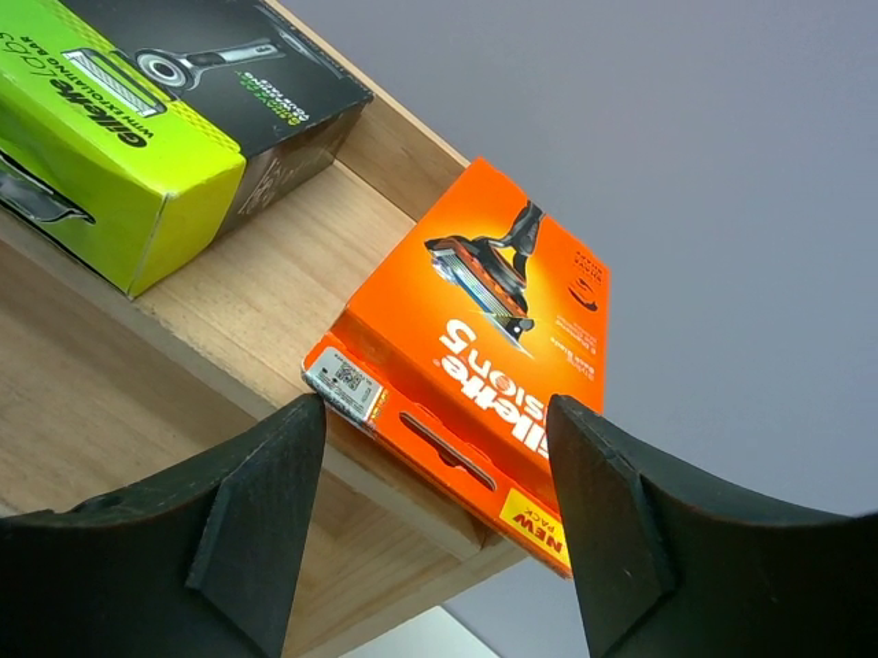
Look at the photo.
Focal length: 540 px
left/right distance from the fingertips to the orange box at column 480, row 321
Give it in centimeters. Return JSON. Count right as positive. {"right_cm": 1.9}
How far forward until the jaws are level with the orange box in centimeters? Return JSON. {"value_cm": 4.5}
